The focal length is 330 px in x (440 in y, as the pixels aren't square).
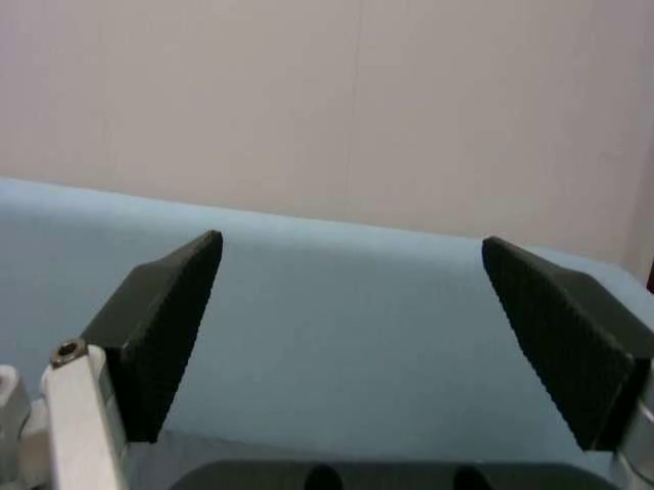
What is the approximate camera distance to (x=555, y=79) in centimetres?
48.9

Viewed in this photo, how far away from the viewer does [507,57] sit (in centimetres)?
49.6

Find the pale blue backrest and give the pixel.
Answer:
[337, 327]

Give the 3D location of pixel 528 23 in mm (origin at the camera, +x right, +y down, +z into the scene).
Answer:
(297, -244, 476)

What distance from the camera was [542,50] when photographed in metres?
0.481

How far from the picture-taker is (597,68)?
505 mm

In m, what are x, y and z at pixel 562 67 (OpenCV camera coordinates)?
(0.354, -0.200, 0.487)

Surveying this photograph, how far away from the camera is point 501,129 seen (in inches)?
20.42

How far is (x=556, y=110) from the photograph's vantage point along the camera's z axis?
505mm

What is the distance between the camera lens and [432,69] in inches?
19.98

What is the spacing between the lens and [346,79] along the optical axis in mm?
522
